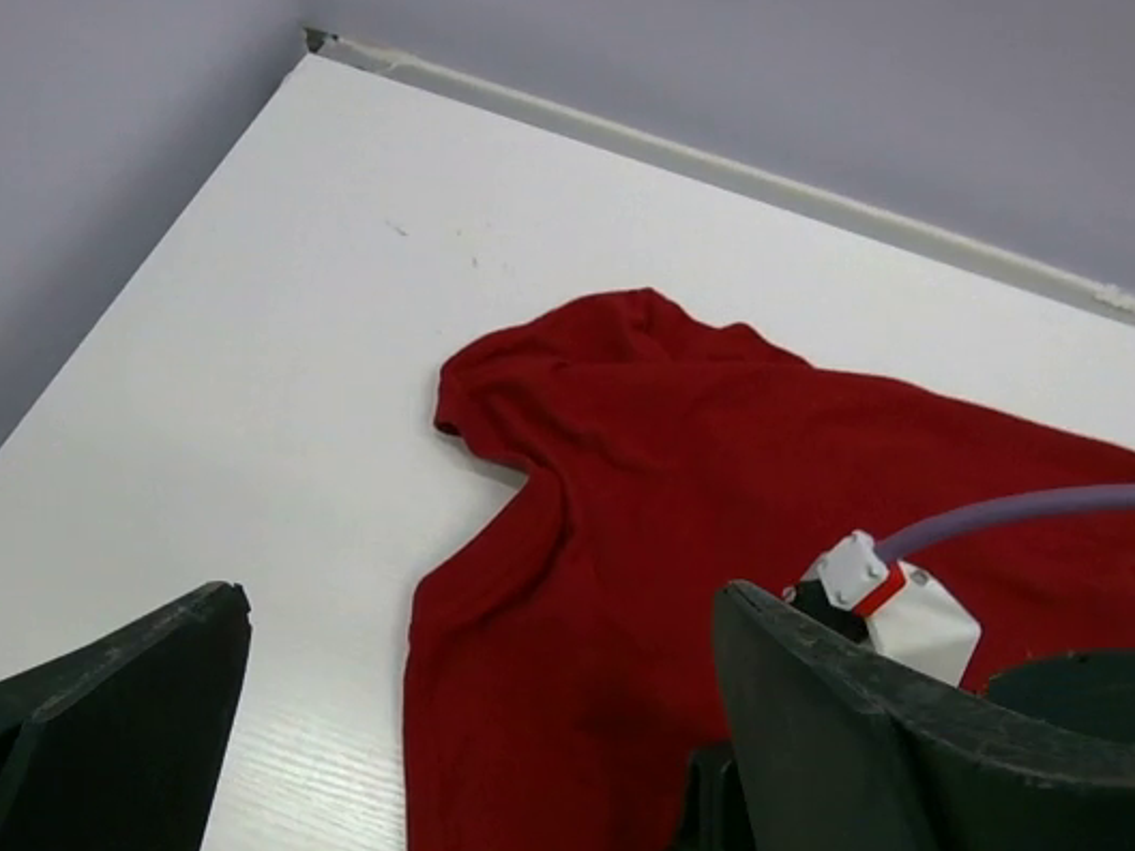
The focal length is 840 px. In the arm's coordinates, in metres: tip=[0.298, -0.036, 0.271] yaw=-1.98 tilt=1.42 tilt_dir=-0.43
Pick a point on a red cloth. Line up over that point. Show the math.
Red cloth: pixel (691, 459)
Where the gripper would land: (436, 834)
Gap right in the image: about 0.129 m
Gap up in the image: about 0.189 m
Image right, in the arm's axes = (cos(yaw), sin(yaw)) = (cos(-1.98), sin(-1.98)) = (-0.398, -0.917)
Image up, in the arm's axes = (-sin(yaw), cos(yaw)) = (0.917, -0.398)
Move = gap right * image right + gap up * image up = 0.129 * (-0.398, -0.917) + 0.189 * (0.917, -0.398) = (0.122, -0.194) m
Goal = tip + move = (0.298, -0.036) + (0.122, -0.194) = (0.420, -0.230) m
Distance to move = sqrt(0.122^2 + (-0.194)^2) = 0.229 m
Lined up before the move (within 0.02 m)? 0.229 >= 0.02, so no
